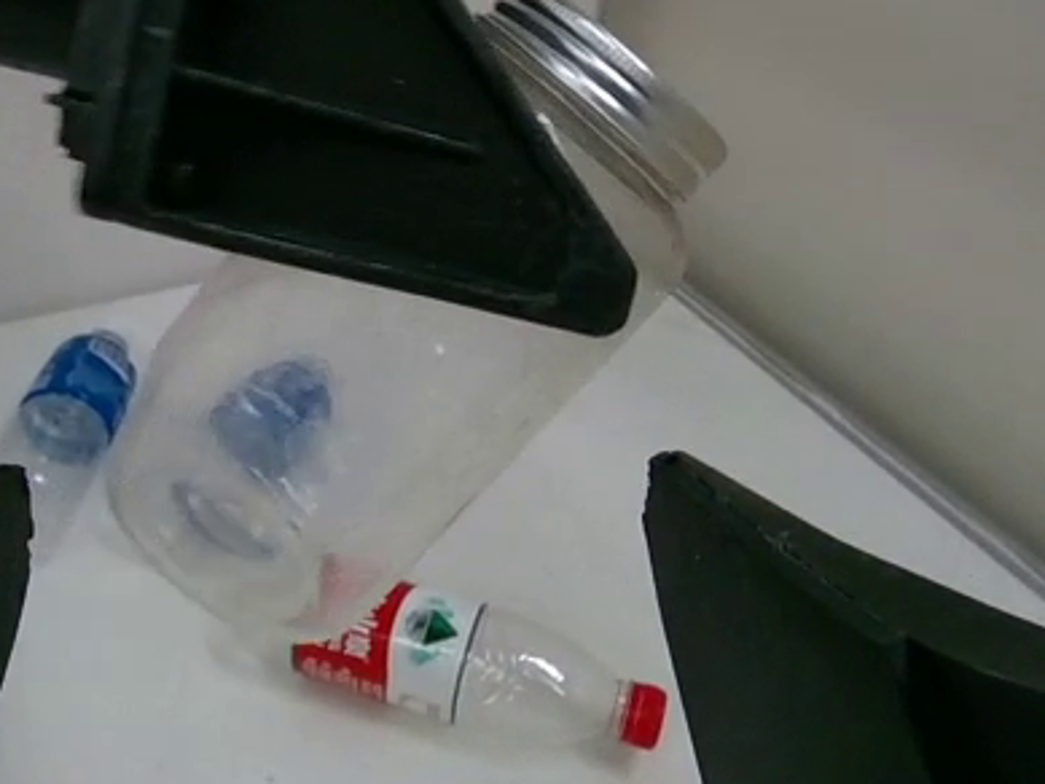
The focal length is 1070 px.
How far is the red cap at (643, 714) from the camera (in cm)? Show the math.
True size: about 3.1 cm
Endpoints: (639, 747), (647, 683)
Size in the image = sqrt((647 - 639)^2 + (747 - 683)^2) = 64 px
Depth = focal length * true size / size in the image = 1070 * 3.1 / 64 = 51.8 cm
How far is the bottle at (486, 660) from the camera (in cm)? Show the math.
True size: about 6.2 cm
Endpoints: (464, 727), (503, 610)
Size in the image = sqrt((503 - 464)^2 + (727 - 610)^2) = 123 px
Depth = focal length * true size / size in the image = 1070 * 6.2 / 123 = 53.9 cm
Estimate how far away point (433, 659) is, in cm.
53.2
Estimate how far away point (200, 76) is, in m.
0.16
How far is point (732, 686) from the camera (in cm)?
11.4
